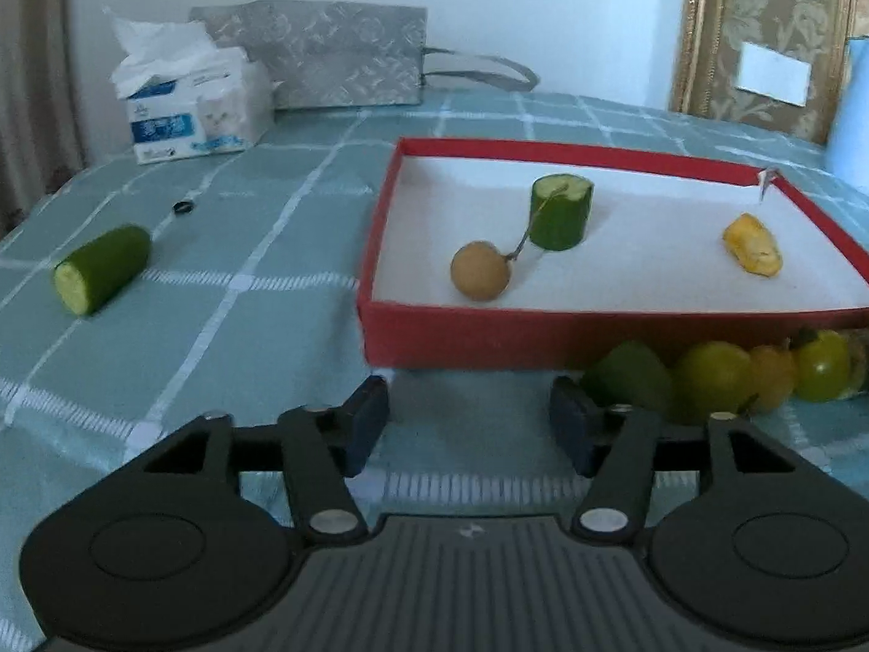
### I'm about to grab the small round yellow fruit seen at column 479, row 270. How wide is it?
Close to 1.1 inches.

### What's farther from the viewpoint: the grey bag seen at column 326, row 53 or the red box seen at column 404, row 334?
Looks like the grey bag.

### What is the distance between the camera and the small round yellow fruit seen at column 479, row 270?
Approximately 8.3 inches.

